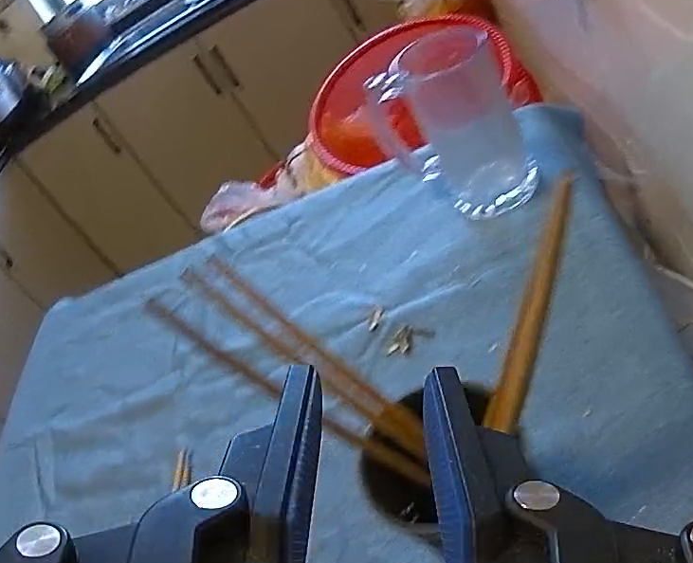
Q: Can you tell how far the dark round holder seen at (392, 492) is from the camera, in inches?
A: 11.2
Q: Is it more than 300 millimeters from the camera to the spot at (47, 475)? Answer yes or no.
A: Yes.
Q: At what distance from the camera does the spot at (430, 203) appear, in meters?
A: 0.549
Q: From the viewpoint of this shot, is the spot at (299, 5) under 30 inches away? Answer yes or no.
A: No.
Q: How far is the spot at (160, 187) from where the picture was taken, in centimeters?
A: 171.4
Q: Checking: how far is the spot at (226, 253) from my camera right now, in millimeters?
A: 652
